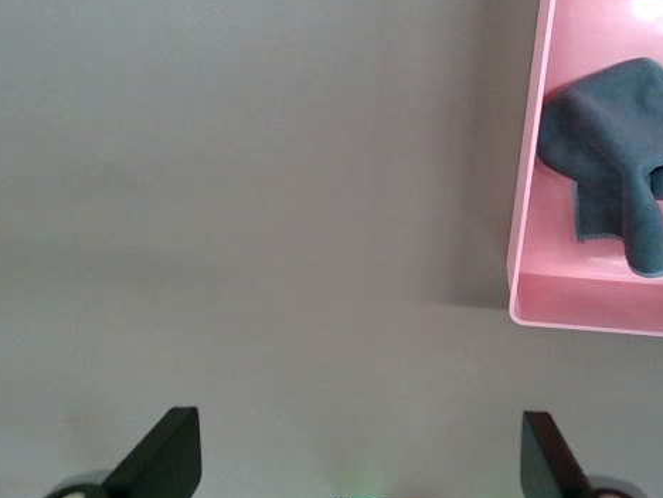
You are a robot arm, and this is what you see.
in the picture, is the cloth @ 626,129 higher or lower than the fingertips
higher

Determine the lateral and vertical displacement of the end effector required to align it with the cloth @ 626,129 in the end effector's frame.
right by 20.7 centimetres and up by 10.4 centimetres

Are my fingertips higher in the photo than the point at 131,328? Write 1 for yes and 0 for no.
0

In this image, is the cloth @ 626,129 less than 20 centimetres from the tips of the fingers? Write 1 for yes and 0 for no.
0

